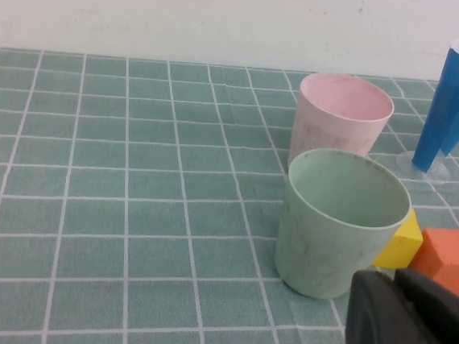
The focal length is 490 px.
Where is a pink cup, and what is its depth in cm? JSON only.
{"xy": [338, 119], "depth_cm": 40.1}
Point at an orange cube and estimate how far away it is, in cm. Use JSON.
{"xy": [438, 255], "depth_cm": 35.8}
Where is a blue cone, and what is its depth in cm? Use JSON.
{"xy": [440, 116], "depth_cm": 45.9}
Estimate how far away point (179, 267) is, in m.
0.364
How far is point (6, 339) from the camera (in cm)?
30.2
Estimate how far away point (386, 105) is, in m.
0.428
